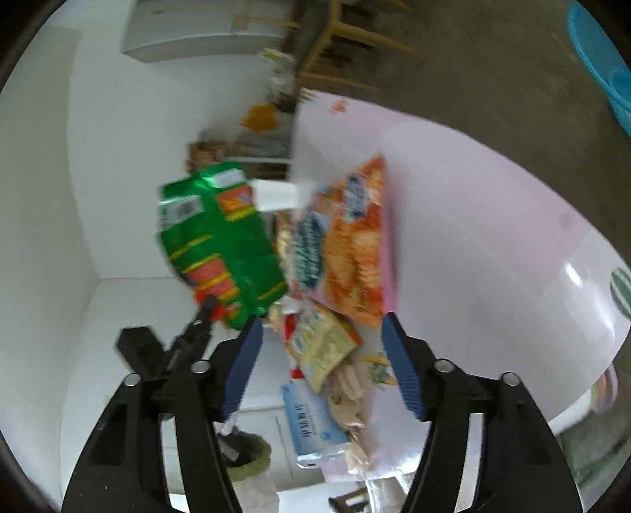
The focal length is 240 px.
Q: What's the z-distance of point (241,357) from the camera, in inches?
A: 3.3
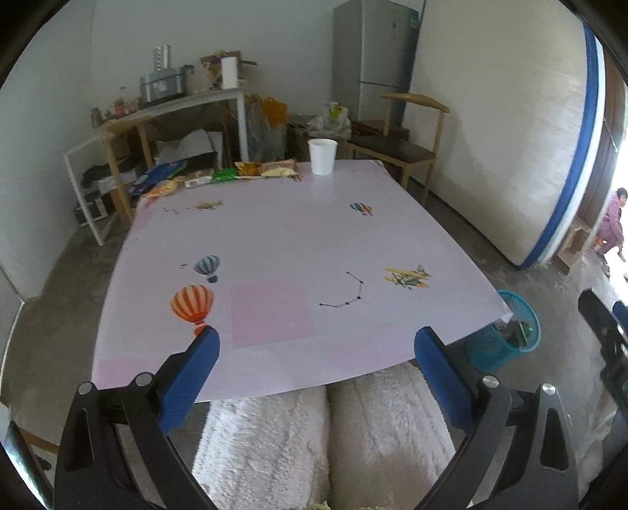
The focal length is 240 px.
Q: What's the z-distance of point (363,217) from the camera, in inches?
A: 17.0
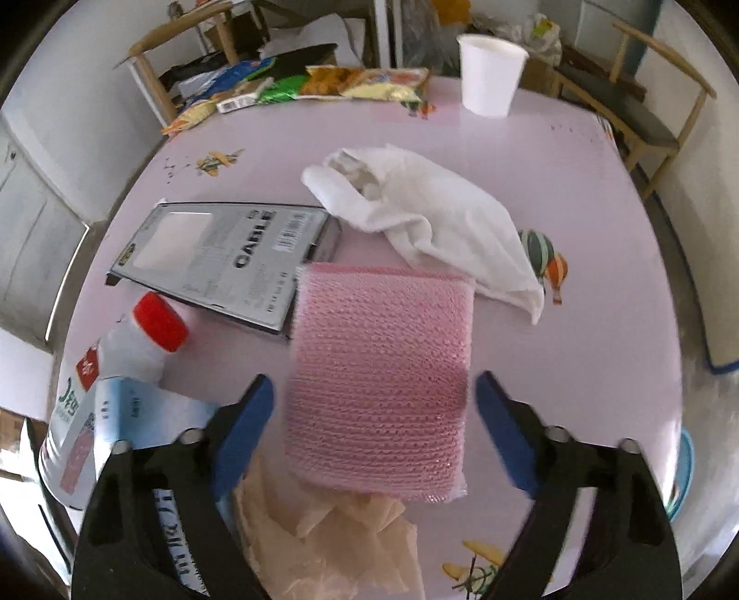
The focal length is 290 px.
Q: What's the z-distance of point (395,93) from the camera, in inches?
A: 10.0
